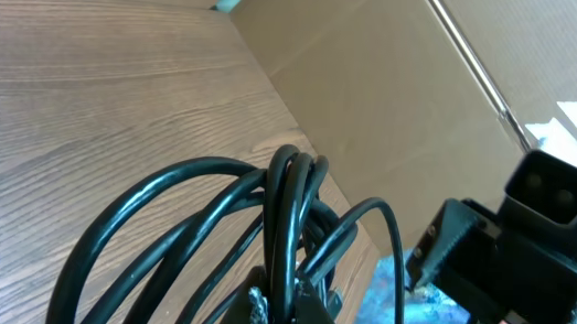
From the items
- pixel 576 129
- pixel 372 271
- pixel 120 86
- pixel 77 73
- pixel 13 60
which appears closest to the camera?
pixel 13 60

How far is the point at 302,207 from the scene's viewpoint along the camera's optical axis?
9.5 centimetres

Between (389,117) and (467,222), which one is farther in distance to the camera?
(389,117)

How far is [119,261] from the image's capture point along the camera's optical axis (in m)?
0.45

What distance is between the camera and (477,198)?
0.85 meters

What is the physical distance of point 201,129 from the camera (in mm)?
687

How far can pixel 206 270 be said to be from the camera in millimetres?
546

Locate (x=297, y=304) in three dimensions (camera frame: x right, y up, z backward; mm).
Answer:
(2, -29, -72)

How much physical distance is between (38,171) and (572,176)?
0.52 meters

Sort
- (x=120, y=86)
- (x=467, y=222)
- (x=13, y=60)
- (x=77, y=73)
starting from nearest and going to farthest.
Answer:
(x=467, y=222)
(x=13, y=60)
(x=77, y=73)
(x=120, y=86)

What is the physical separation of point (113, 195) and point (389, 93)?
652 millimetres

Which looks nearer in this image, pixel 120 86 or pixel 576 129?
pixel 120 86

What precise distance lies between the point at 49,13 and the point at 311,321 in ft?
2.17

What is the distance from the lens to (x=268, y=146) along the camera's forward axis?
0.83 metres

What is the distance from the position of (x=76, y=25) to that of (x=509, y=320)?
682 millimetres

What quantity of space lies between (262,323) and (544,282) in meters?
0.24

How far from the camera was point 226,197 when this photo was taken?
102 mm

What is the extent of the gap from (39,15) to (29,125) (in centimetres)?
20.0

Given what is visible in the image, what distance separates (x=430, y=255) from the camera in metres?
0.22

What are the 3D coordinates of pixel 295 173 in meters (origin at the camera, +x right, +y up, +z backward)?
(0.002, -0.003, -0.101)

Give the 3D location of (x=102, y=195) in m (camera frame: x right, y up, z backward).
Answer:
(-0.249, -0.045, -0.475)

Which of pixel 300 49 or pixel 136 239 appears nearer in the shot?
pixel 136 239

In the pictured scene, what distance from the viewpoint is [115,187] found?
49.5cm
